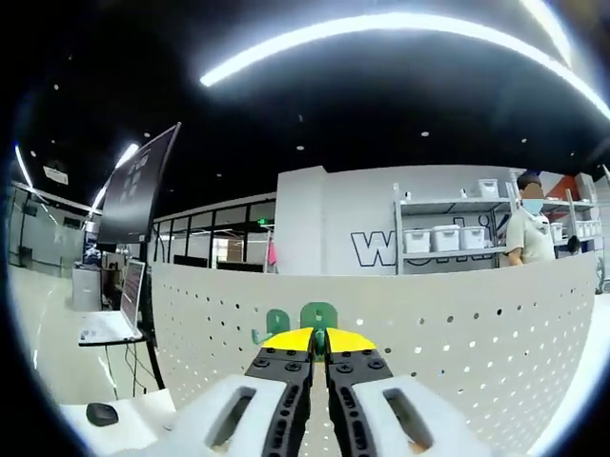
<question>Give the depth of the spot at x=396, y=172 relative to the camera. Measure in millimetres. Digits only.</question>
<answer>2677</answer>
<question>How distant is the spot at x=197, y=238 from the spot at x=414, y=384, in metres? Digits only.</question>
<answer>5.239</answer>
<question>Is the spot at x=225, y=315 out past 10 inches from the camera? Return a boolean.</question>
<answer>false</answer>
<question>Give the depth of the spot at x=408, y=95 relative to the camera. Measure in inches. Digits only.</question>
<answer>58.4</answer>
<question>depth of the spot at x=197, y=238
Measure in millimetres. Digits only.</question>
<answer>4371</answer>
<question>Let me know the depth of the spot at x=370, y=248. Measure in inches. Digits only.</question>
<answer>103.4</answer>
